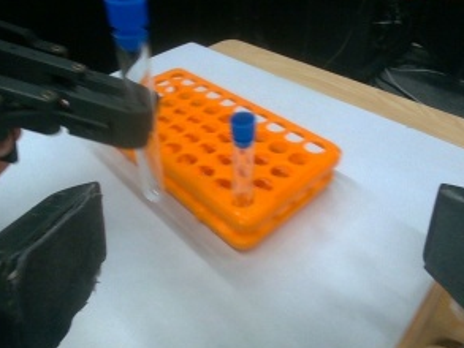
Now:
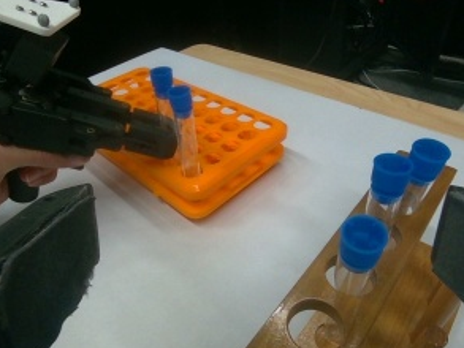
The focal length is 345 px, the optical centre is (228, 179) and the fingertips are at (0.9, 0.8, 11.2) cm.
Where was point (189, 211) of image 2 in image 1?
[235, 240]
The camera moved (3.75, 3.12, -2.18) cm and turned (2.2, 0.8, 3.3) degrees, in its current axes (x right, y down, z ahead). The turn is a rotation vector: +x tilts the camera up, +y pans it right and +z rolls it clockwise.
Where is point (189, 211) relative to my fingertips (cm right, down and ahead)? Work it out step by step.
Same point in image 1: (235, 240)
Lens distortion: small
Without the rotation = (235, 240) rotated by (-2.2, -0.8, -3.3) degrees = (234, 253)
Shift in x = 234 − 189 = 45 px
Pixels from centre = 234 − 228 = 6 px
Depth = (focal length × move right − pixels from centre × move ahead) / shift = (345 × 3.75 − 6 × (-2.18)) / 45 = (1293.75 − (-13.08)) / 45 = 1306.83 / 45 = 29.0 cm
Right of the camera = (x − centre x) × depth / focal length = (189 − 228) × 29.0 / 345 = -3.3 cm
Down from the camera = (y − centre y) × depth / focal length = (211 − 179) × 29.0 / 345 = 2.7 cm
From the fingertips = (right, down, depth) − fingertips = (-3.3, 2.7, 29.0) − (0.9, 0.8, 11.2) = (-4.2, 1.9, 17.8) cm
Would closing now pinch that exact spot? no
